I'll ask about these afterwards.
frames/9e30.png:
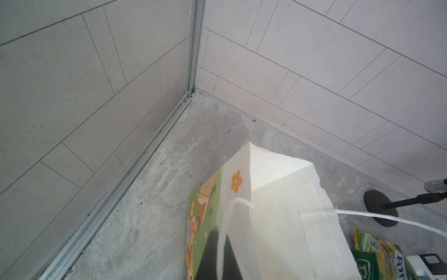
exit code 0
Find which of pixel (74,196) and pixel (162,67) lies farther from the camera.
pixel (162,67)

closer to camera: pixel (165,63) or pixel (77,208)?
pixel (77,208)

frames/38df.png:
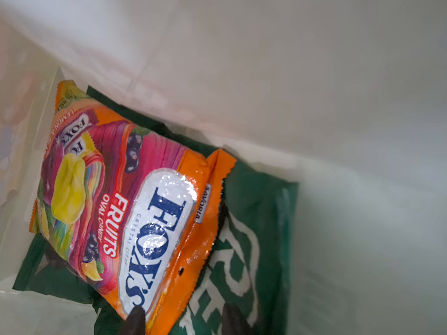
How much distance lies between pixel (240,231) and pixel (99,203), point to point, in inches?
3.7 in

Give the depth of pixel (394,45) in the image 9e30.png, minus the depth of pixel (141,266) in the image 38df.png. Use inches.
8.7 in

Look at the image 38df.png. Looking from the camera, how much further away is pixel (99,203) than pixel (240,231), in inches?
1.0 in

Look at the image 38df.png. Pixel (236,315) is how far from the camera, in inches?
3.2 in

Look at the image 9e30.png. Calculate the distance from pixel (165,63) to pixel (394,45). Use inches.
21.2 in

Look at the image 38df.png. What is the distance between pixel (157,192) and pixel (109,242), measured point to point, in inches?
2.0 in

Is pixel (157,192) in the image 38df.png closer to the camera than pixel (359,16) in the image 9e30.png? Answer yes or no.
yes

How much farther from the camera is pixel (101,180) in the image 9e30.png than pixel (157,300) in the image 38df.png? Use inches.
9.3 in

